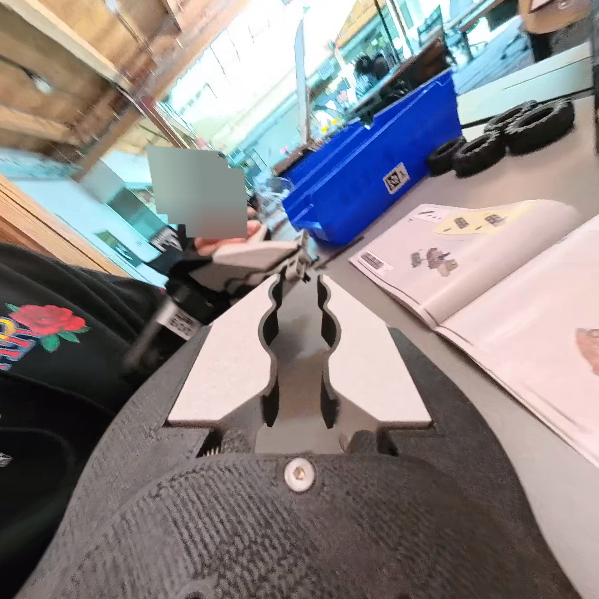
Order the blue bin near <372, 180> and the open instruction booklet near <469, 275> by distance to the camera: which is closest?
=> The open instruction booklet
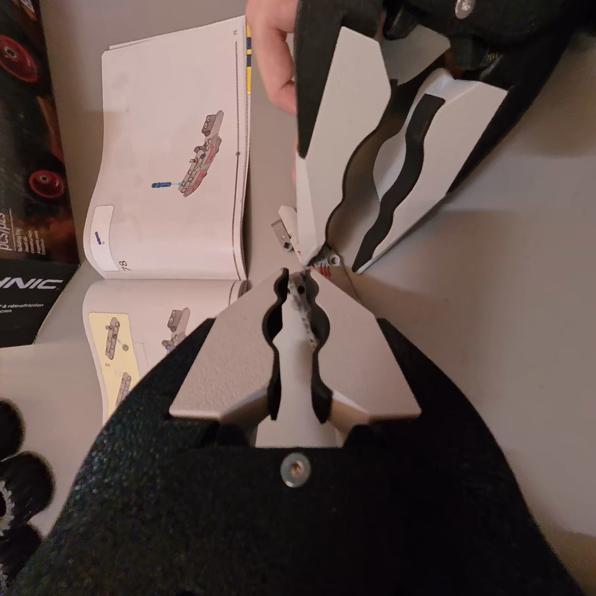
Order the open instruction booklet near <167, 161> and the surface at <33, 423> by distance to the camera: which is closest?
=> The open instruction booklet near <167, 161>
